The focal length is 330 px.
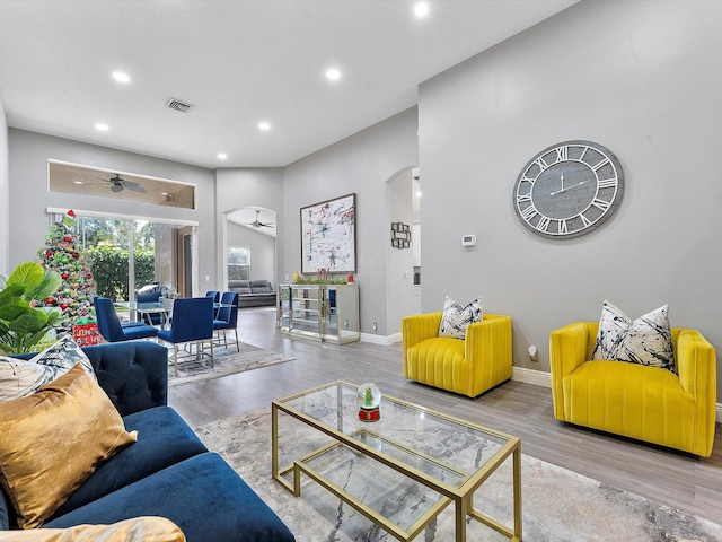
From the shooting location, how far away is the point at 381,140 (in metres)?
5.35

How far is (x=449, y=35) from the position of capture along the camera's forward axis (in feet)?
11.2

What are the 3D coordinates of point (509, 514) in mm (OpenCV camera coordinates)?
(695, 1138, 1566)

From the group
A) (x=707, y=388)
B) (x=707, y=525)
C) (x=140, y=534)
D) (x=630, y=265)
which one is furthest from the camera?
(x=630, y=265)

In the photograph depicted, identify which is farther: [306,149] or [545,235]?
[306,149]

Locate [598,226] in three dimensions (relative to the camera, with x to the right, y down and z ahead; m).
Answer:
(2.10, -0.39, 2.96)

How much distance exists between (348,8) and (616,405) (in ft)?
12.6

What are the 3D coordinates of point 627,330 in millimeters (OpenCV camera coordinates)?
(1998, 444, 2506)

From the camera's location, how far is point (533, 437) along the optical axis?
230 cm

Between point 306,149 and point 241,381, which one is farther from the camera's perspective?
point 306,149

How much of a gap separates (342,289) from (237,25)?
364 cm

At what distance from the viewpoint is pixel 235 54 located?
12.0 feet

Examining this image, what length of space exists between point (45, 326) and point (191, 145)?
477 centimetres

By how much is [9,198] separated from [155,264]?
7.68ft

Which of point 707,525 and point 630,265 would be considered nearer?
point 707,525

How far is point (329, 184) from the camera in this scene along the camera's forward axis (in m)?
6.29

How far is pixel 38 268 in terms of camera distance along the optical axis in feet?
7.70

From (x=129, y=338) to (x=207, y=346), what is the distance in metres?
1.56

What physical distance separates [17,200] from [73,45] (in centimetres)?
326

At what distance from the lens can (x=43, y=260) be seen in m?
5.07

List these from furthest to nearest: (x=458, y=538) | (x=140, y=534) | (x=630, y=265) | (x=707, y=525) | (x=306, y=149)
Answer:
(x=306, y=149) > (x=630, y=265) > (x=707, y=525) > (x=458, y=538) > (x=140, y=534)

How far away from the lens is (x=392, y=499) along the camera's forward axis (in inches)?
64.3

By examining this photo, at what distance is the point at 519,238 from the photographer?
11.3 feet
